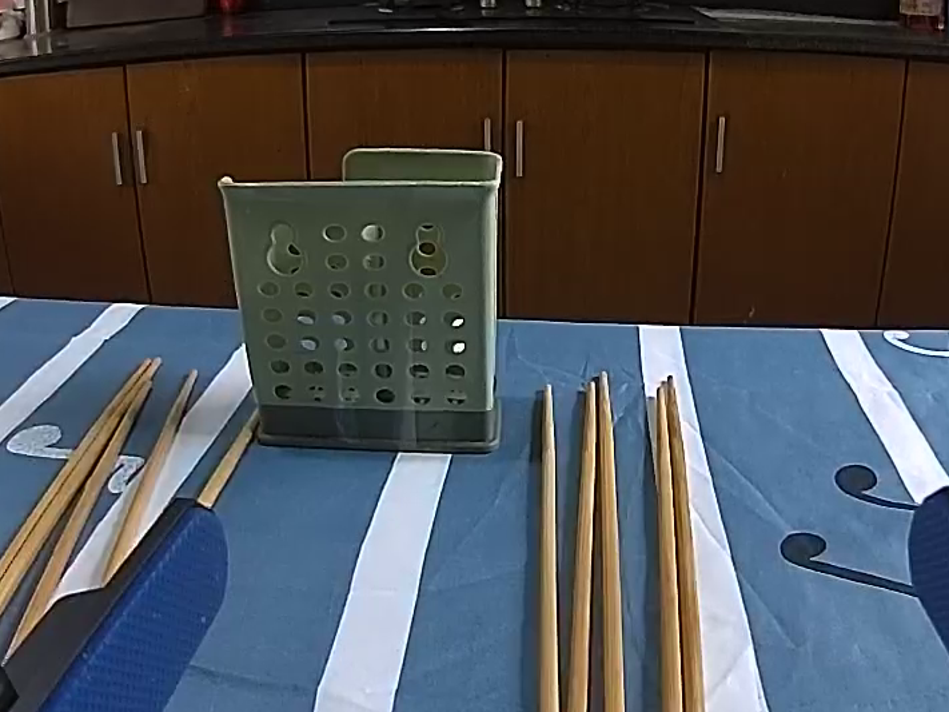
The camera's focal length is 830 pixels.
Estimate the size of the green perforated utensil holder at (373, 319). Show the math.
Physical span ≈ 15.6 cm
Edge pixels: (359, 150), (361, 446)
Apparent span = √((361 − 359)² + (446 − 150)²) = 296 px
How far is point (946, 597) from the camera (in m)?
0.10
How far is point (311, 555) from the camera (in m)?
0.33
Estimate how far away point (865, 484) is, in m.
0.40
